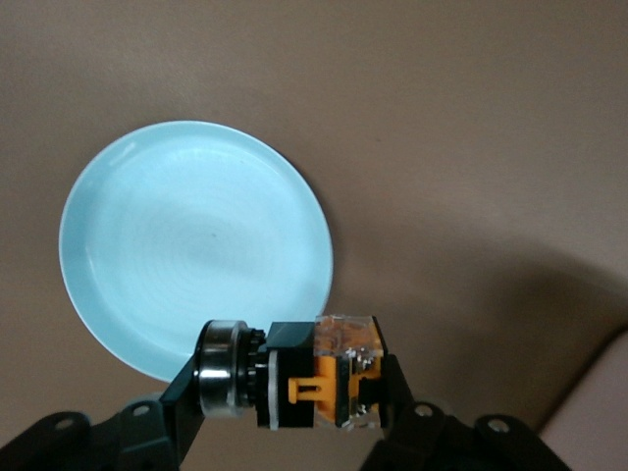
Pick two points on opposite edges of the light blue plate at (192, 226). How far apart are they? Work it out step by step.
True size ≈ 18.2 cm
Edge pixels: (67, 291), (310, 189)
Apparent size = √((310 − 67)² + (291 − 189)²) = 264 px
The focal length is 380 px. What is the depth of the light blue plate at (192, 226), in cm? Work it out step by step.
Depth = focal length × true size ÷ apparent size = 380 × 18.2 ÷ 264 = 26.2 cm
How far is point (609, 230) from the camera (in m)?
0.273
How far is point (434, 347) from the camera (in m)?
0.291
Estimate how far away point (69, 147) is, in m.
0.261
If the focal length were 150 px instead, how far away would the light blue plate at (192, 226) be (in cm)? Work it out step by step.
Depth = focal length × true size ÷ apparent size = 150 × 18.2 ÷ 264 = 10.3 cm
